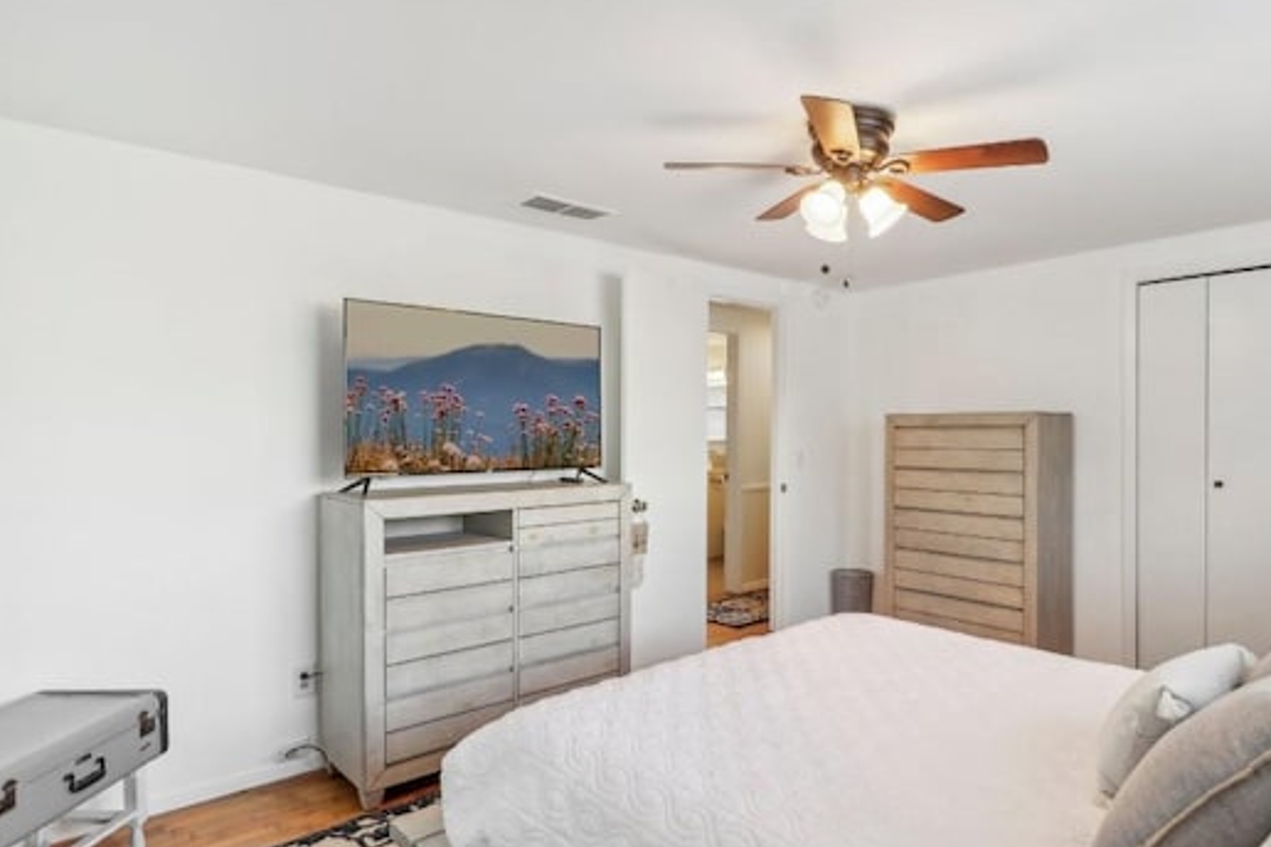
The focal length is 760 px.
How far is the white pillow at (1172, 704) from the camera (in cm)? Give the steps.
Edge pixels: (1097, 791), (1252, 653)
Physical span ≈ 40.4 cm
Span in the image = √((1252 − 1097)² + (791 − 653)²) = 208 px
Distance from the camera = focal length × physical span / span in the image = 760 × 40.4 / 208 = 147.6 cm
